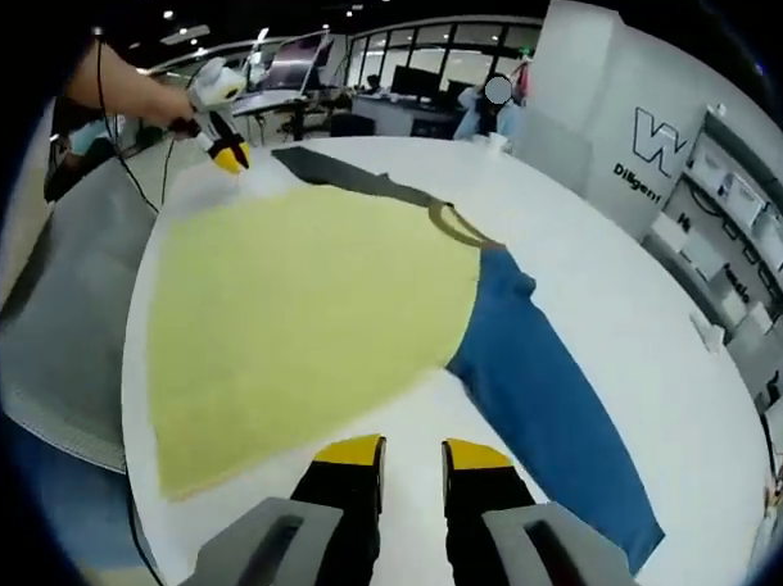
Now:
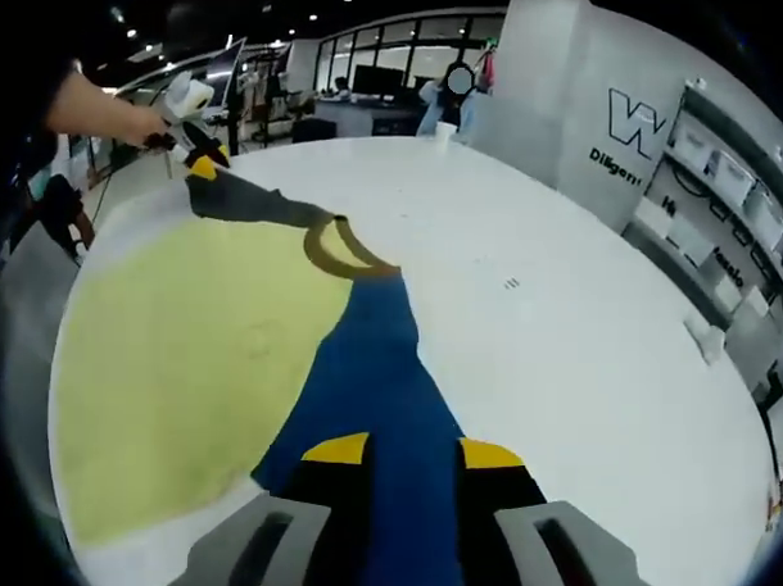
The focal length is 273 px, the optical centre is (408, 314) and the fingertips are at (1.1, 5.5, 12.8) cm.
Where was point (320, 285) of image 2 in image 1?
[457, 248]
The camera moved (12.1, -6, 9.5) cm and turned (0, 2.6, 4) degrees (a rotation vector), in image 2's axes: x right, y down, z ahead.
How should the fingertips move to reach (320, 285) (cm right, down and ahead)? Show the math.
Same point in image 1: (457, 248)
Lens distortion: small
Corrected for the turn = (457, 248) rotated by (0, -2.6, -4) degrees = (440, 246)
Disparity in x = 440 − 320 = 120 px
Pixels from centre = 440 − 408 = 32 px
Depth = (focal length × move right − pixels from centre × move ahead) / disparity = (273 × 12.1 − 32 × 9.5) / 120 = (3303.3 − 304) / 120 = 2999.3 / 120 = 25.0 cm
Right of the camera ≈ -8.4 cm
Down from the camera ≈ -2.7 cm
Offset = (right, down, depth) − fingertips = (-8.4, -2.7, 25.0) − (1.1, 5.5, 12.8) = (-9.5, -8.2, 12.2) cm
Between the fingers? no
